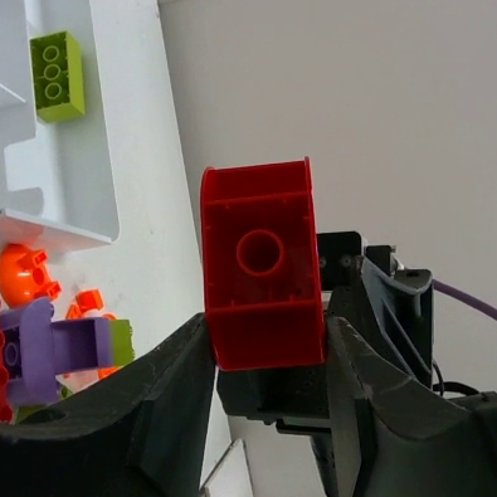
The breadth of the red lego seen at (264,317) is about 3.1 centimetres.
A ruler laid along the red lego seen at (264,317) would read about 5.9 centimetres.
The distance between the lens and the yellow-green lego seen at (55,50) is 38.3 centimetres.
